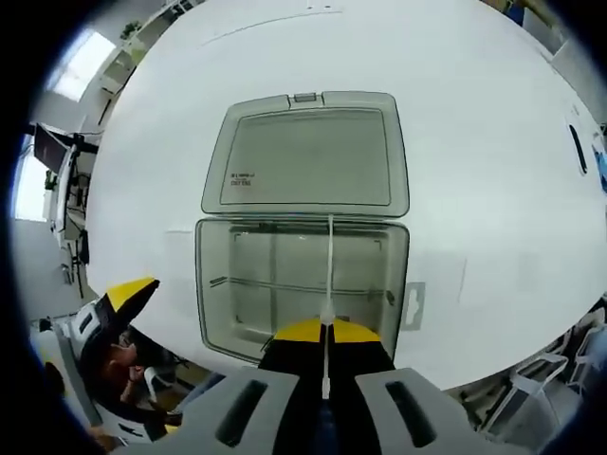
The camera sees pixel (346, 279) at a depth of 17.2cm.
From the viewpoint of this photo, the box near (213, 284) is 16.2cm away.
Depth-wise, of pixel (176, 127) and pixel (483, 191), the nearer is pixel (483, 191).
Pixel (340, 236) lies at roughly 17.5cm from the camera.
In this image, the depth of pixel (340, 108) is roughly 16.4cm.
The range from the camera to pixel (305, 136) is 17.4cm.
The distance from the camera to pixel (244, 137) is 17.3cm.
